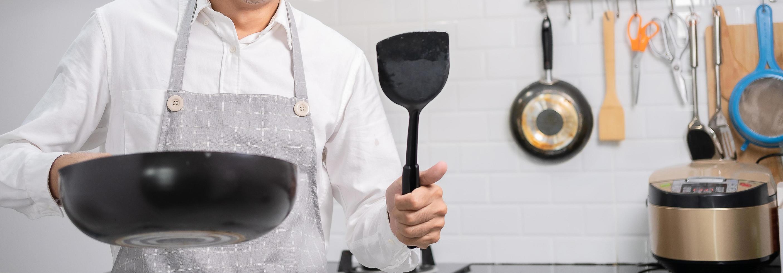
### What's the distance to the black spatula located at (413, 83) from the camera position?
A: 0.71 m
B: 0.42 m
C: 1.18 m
C

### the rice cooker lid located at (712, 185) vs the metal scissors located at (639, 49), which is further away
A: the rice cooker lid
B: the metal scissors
B

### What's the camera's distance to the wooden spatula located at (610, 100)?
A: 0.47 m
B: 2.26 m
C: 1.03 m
B

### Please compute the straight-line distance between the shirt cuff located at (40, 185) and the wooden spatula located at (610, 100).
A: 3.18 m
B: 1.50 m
B

